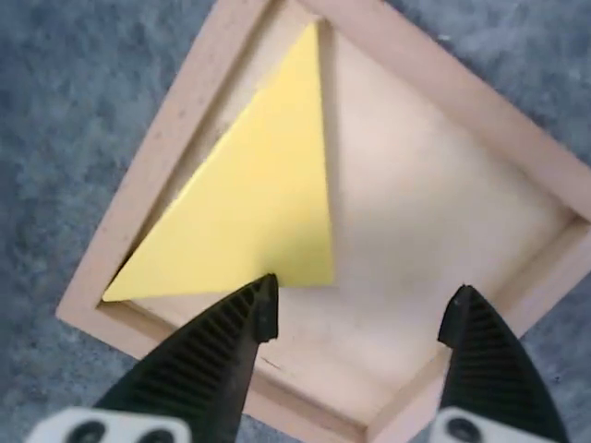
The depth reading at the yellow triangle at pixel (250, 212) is 113 mm.
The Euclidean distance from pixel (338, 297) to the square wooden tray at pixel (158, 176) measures 65 mm.
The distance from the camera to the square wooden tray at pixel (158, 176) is 110 mm.
